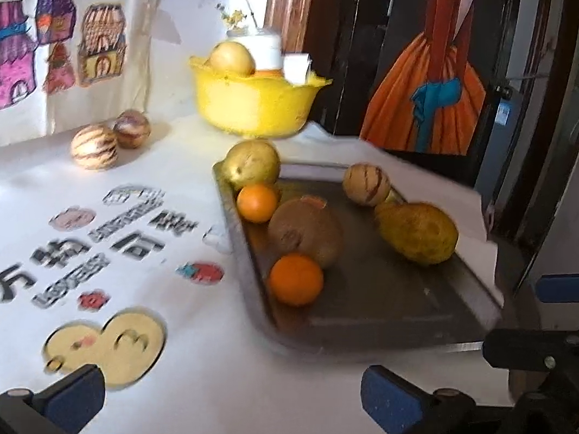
If you stood in front of the camera looking at it, would the metal tray at column 381, row 305 be on your left? yes
Would cropping away the left half of this picture keep the part of the metal tray at column 381, row 305 in view? yes
